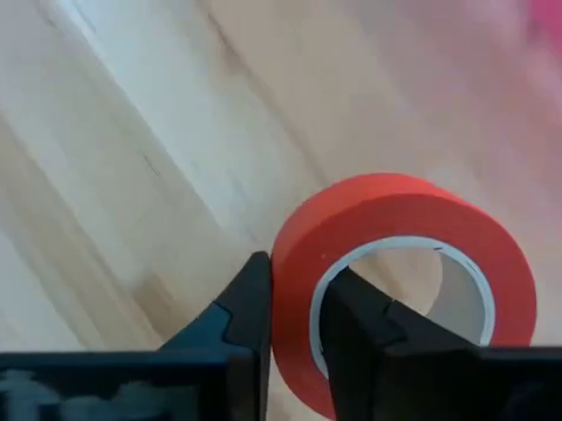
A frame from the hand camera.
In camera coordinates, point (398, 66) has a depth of 15.2 cm.
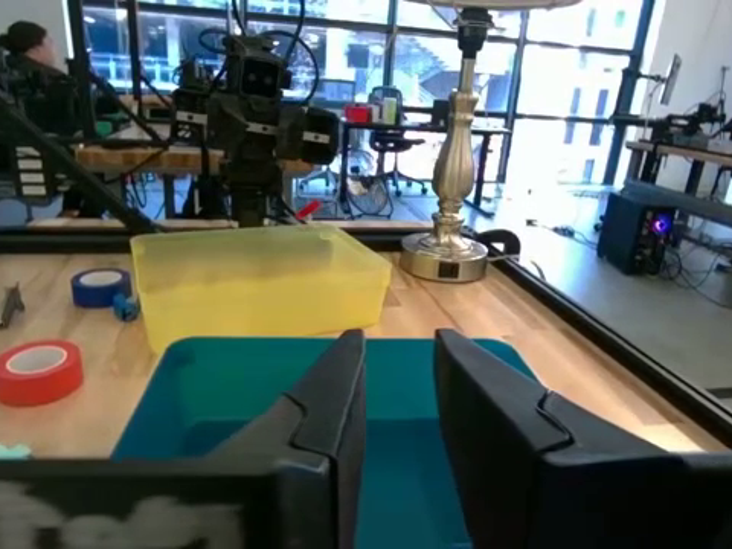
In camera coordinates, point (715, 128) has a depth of 330.8 cm.
